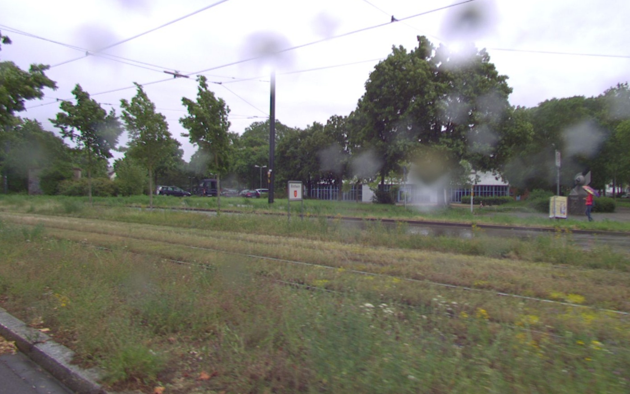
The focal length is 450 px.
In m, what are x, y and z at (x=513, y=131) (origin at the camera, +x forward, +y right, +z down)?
(29.84, 13.71, -4.36)

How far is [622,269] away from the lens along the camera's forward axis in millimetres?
8194

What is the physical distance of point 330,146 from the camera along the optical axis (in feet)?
153

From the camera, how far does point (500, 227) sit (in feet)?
55.9

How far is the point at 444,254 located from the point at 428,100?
20143 millimetres

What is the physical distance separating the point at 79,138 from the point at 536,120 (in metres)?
47.6

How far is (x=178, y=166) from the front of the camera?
203 feet

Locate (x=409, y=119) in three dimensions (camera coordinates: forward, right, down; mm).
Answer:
(29805, 6491, -5082)

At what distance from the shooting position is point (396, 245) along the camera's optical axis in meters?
11.8

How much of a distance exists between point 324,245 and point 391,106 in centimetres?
2152

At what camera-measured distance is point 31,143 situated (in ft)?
202

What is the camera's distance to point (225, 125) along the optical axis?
67.5 feet

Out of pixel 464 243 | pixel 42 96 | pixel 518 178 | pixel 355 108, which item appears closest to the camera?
pixel 464 243

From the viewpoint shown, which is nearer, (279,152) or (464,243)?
(464,243)

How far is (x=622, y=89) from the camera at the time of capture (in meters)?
64.6

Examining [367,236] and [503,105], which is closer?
[367,236]

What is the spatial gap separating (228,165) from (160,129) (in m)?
5.90

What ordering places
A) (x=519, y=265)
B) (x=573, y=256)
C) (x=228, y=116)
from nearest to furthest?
(x=519, y=265) → (x=573, y=256) → (x=228, y=116)

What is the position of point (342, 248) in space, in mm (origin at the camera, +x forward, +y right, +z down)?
(10931, 695, 1224)

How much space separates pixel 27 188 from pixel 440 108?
1951 inches

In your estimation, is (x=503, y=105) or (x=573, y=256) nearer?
(x=573, y=256)

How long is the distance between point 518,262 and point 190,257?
22.3 ft

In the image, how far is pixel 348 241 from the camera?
41.8ft
